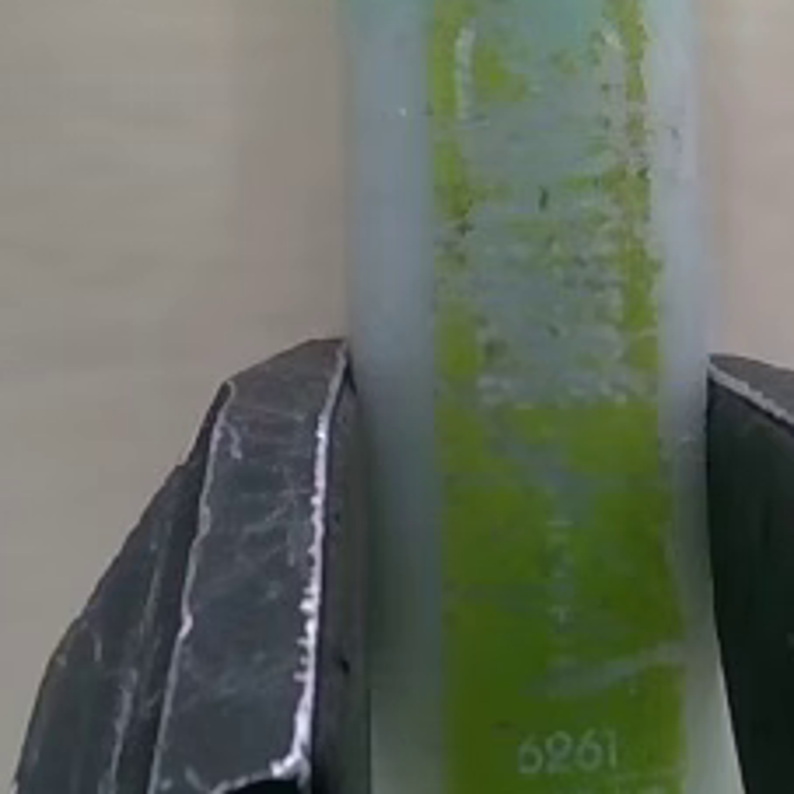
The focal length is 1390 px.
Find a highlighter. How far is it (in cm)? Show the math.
Location: (512, 204)
Edges: (354, 242), (697, 230)
Size in pixels = sqrt((697 - 354)^2 + (242 - 230)^2) = 343 px
Actual size ≈ 2.3 cm
Depth = focal length * actual size / size in pixels = 1390 * 2.3 / 343 = 9.3 cm
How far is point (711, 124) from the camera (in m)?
0.11
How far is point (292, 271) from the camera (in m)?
0.11
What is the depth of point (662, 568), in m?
0.09
